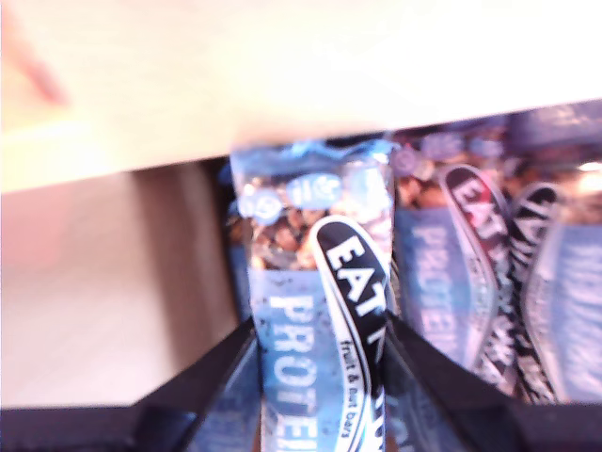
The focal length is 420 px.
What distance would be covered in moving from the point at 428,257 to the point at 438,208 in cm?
1.9

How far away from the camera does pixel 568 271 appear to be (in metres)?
0.15

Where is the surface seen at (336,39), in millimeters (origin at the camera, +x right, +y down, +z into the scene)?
(6, -42, 93)

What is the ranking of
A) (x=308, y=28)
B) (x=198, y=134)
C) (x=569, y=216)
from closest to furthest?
(x=308, y=28)
(x=198, y=134)
(x=569, y=216)

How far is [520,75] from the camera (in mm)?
97

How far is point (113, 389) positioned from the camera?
0.13m

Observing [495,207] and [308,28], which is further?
[495,207]

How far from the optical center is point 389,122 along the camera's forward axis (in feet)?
0.35

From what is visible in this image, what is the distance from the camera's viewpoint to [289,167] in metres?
0.10

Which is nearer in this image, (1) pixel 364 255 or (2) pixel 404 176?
(1) pixel 364 255

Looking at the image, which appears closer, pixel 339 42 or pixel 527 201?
pixel 339 42

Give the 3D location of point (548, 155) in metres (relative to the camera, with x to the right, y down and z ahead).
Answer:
(0.081, -0.025, 0.144)

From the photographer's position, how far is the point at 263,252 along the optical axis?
0.11 metres

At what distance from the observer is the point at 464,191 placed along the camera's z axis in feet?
0.51

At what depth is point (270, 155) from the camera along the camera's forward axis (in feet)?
0.34

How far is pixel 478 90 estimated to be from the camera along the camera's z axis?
0.10 m

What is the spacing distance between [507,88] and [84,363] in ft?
0.43

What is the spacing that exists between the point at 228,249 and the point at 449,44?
11.4cm

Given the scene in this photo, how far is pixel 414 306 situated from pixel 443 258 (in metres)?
0.03

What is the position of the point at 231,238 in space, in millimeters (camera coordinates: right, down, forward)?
(-31, 3, 174)

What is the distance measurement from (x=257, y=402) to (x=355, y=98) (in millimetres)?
81

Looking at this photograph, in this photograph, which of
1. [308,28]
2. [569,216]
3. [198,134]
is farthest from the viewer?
[569,216]

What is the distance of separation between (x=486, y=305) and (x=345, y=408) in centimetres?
7.9
